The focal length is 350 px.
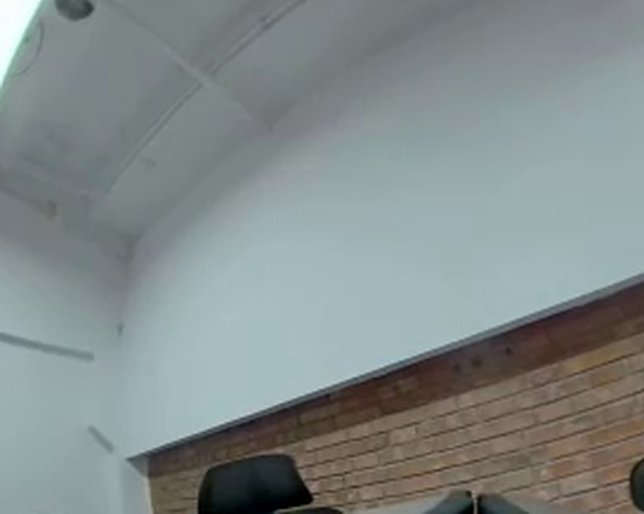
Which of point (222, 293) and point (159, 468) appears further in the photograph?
point (159, 468)

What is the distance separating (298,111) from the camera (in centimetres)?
215.8

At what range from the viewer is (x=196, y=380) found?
1.887 m

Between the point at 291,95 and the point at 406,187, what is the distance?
3.908 feet

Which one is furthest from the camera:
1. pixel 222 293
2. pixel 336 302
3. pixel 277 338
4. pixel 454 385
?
pixel 222 293

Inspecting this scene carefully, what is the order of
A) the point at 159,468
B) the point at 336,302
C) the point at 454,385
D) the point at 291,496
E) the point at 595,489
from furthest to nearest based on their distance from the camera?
the point at 159,468
the point at 336,302
the point at 454,385
the point at 291,496
the point at 595,489

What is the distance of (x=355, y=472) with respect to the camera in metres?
1.219

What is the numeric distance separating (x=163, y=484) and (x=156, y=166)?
2063 mm

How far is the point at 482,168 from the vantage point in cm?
117.1

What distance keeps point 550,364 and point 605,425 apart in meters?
0.255

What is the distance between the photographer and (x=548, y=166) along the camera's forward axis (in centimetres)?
100.2

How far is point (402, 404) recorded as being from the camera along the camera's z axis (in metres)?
1.190

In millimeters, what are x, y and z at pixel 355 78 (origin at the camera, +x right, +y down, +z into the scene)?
(129, -970, 1935)

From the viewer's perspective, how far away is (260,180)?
211.6 cm

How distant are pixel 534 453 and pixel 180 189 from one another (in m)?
2.796

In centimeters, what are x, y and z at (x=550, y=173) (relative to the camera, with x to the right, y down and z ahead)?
(70.5, -30.3, 98.7)

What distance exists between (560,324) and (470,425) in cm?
44.9

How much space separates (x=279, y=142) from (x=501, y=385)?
1.774 m

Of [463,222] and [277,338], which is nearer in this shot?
[463,222]

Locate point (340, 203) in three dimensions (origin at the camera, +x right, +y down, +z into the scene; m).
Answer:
(0.075, -0.228, 1.583)

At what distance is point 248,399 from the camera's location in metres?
1.554

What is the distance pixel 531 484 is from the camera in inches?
30.80

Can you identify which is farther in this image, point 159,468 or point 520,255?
point 159,468
